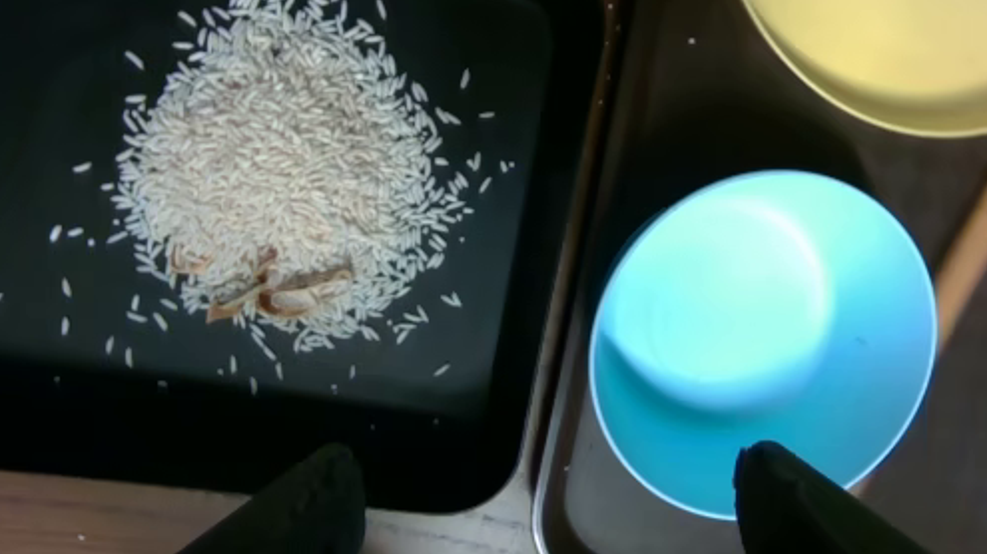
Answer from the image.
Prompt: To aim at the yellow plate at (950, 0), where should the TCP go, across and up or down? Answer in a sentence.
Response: The planar move that aligns the end effector with the yellow plate is 156 millimeters to the right and 49 millimeters up.

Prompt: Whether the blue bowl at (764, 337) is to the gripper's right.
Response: yes

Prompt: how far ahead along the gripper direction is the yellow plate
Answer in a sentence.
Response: The approach depth from the fingertips to the yellow plate is about 192 millimeters.

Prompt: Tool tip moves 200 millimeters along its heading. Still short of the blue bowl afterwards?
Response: no

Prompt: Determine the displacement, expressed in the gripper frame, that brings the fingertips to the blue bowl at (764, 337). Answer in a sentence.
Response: You'd move 89 millimeters to the right, 75 millimeters down and 148 millimeters forward.

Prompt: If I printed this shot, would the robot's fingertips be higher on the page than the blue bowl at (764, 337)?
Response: No.

